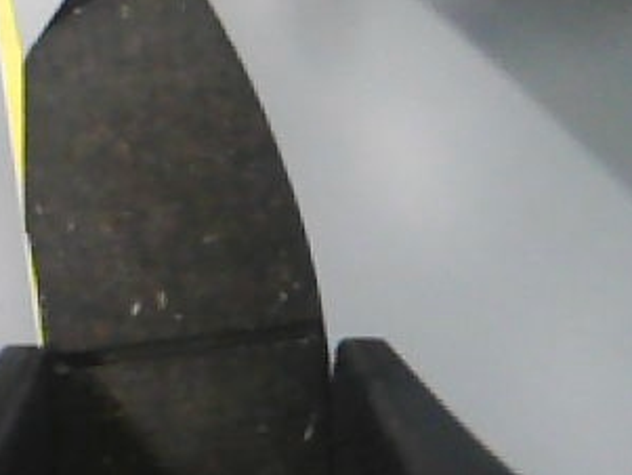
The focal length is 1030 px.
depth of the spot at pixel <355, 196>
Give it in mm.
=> Estimated at 1881 millimetres.
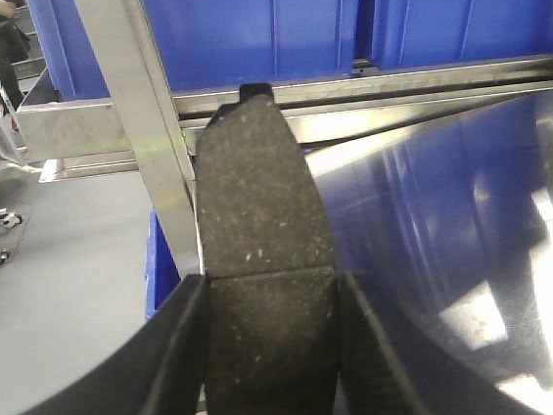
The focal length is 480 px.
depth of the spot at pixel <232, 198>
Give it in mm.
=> Estimated at 120 millimetres.
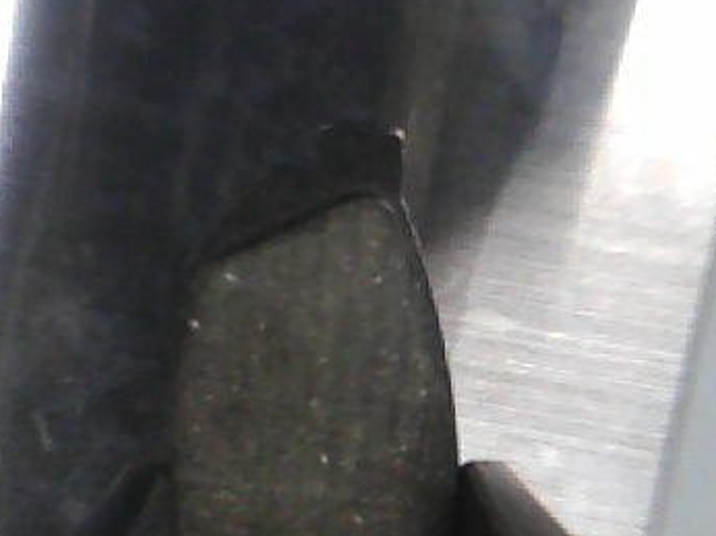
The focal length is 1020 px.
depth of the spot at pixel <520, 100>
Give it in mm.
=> Estimated at 158 millimetres.
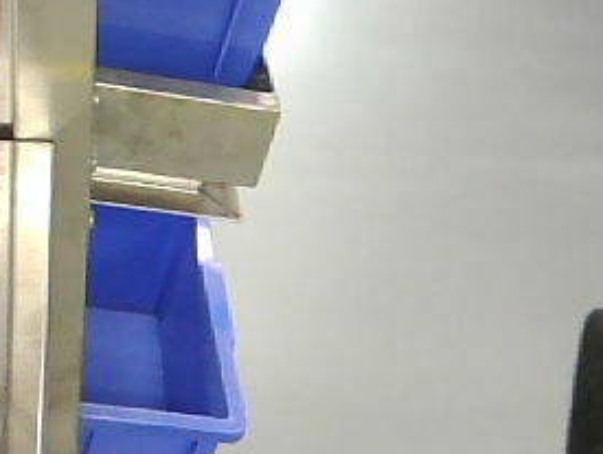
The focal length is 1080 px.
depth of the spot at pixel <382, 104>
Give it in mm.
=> Estimated at 2278 millimetres.
